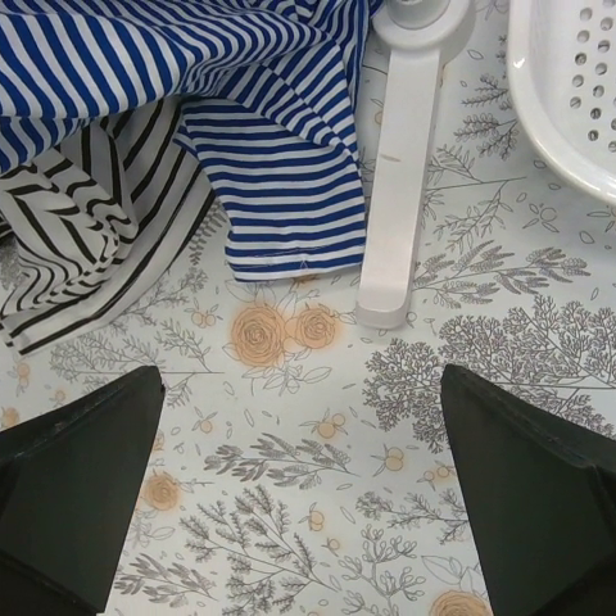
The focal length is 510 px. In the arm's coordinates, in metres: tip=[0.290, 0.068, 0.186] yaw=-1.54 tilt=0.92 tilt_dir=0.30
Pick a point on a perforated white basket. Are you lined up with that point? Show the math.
Perforated white basket: at (614, 76)
Going straight down, the gripper lands at: (394, 346)
Error right in the picture ≈ 0.120 m
Error up in the picture ≈ 0.149 m
Picture right, in the arm's axes = (cos(yaw), sin(yaw)) = (cos(-1.54), sin(-1.54)) = (0.031, -1.000)
Picture up, in the arm's axes = (-sin(yaw), cos(yaw)) = (1.000, 0.031)
Move = error right × picture right + error up × picture up = 0.120 × (0.031, -1.000) + 0.149 × (1.000, 0.031) = (0.153, -0.115) m
Target = tip + move = (0.290, 0.068) + (0.153, -0.115) = (0.443, -0.047) m
Distance to move = √(0.153² + (-0.115)²) = 0.191 m
Lined up (within 0.02 m)? 0.191 ≥ 0.02, so no
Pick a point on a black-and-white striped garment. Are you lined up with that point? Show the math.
Black-and-white striped garment: at (103, 211)
Going straight down, the gripper lands at: (394, 346)
Error right in the picture ≈ -0.171 m
Error up in the picture ≈ 0.083 m
Picture right, in the arm's axes = (cos(yaw), sin(yaw)) = (cos(-1.54), sin(-1.54)) = (0.031, -1.000)
Picture up, in the arm's axes = (-sin(yaw), cos(yaw)) = (1.000, 0.031)
Move = error right × picture right + error up × picture up = -0.171 × (0.031, -1.000) + 0.083 × (1.000, 0.031) = (0.078, 0.174) m
Target = tip + move = (0.290, 0.068) + (0.078, 0.174) = (0.368, 0.242) m
Distance to move = √(0.078² + 0.174²) = 0.191 m
Lined up (within 0.02 m)? 0.191 ≥ 0.02, so no
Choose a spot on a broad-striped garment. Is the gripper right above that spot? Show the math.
Broad-striped garment: at (3, 77)
Going straight down, the gripper lands at: (394, 346)
Error right in the picture ≈ -0.104 m
Error up in the picture ≈ 0.099 m
Picture right, in the arm's axes = (cos(yaw), sin(yaw)) = (cos(-1.54), sin(-1.54)) = (0.031, -1.000)
Picture up, in the arm's axes = (-sin(yaw), cos(yaw)) = (1.000, 0.031)
Move = error right × picture right + error up × picture up = -0.104 × (0.031, -1.000) + 0.099 × (1.000, 0.031) = (0.096, 0.107) m
Target = tip + move = (0.290, 0.068) + (0.096, 0.107) = (0.386, 0.175) m
Distance to move = √(0.096² + 0.107²) = 0.144 m
Lined up (within 0.02 m)? 0.144 ≥ 0.02, so no
